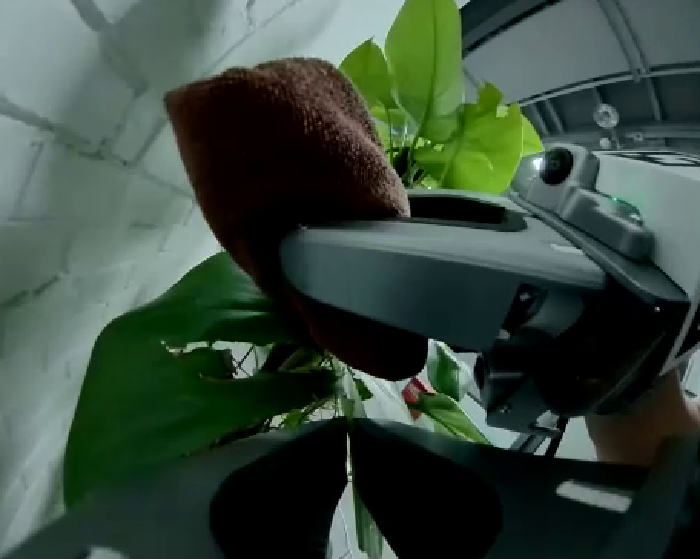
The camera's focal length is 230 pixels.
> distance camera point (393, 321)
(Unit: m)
~0.076 metres
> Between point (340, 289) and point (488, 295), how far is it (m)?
~0.047 metres
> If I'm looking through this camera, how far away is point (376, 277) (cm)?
~7.1 centimetres
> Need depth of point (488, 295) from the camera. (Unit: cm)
~6.1 centimetres
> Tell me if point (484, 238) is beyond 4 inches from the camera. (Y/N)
N
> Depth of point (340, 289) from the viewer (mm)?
~79 millimetres
